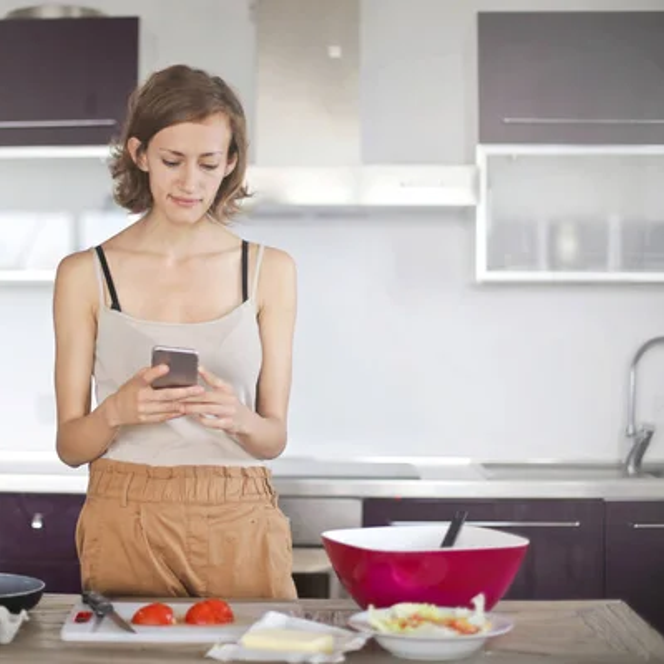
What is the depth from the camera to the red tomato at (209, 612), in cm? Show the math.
Opposite edges: (184, 615), (234, 615)
True span across the line of sight ≈ 7.2 cm
Apparent span = 234 - 184 = 50 px
Focal length ≈ 1290 px
Distance from the camera = focal length · true span / apparent span = 1290 · 7.2 / 50 = 185.8 cm
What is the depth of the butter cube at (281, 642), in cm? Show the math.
Opposite edges: (241, 637), (335, 643)
True span across the line of sight ≈ 12.4 cm
Apparent span = √((335 - 241)² + (643 - 637)²) = 94 px
Distance from the camera = focal length · true span / apparent span = 1290 · 12.4 / 94 = 170.2 cm
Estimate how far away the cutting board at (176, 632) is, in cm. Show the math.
Opposite edges: (62, 623), (252, 621)
True span across the line of sight ≈ 26.8 cm
Apparent span = √((252 - 62)² + (623 - 621)²) = 190 px
Distance from the camera = focal length · true span / apparent span = 1290 · 26.8 / 190 = 182.0 cm
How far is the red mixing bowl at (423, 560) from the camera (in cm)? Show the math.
Opposite edges: (324, 546), (528, 547)
True span across the line of sight ≈ 28.8 cm
Apparent span = √((528 - 324)² + (547 - 546)²) = 204 px
Distance from the camera = focal length · true span / apparent span = 1290 · 28.8 / 204 = 182.1 cm
